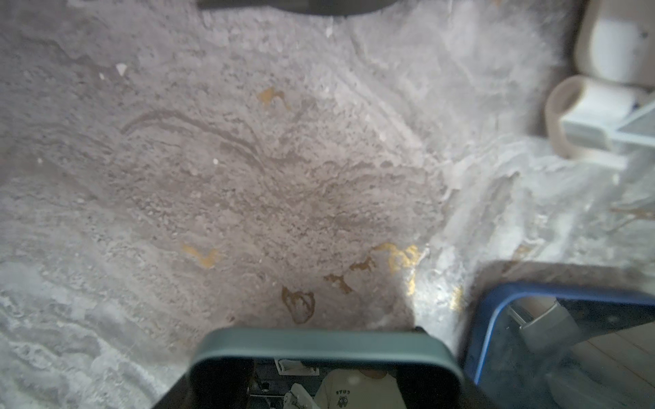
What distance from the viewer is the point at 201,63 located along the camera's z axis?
78 mm

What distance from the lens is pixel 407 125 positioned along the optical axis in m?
0.08

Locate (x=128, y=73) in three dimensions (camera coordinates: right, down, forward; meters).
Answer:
(-0.066, -0.044, 0.079)

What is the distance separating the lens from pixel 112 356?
0.331 feet

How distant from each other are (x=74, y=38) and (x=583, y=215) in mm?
189

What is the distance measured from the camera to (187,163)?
0.08 m

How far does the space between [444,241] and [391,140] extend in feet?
0.14

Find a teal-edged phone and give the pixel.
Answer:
(319, 345)

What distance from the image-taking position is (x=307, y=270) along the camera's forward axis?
9.1cm

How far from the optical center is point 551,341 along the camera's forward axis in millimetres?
88

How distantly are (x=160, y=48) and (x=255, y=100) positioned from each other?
0.03m

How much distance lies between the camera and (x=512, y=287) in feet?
0.28

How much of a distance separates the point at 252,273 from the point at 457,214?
82mm

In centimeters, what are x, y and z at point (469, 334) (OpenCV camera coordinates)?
(6.2, 4.8, 9.6)

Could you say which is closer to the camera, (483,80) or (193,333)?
(483,80)

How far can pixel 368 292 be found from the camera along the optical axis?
0.305 feet

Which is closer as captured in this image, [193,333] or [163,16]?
[163,16]
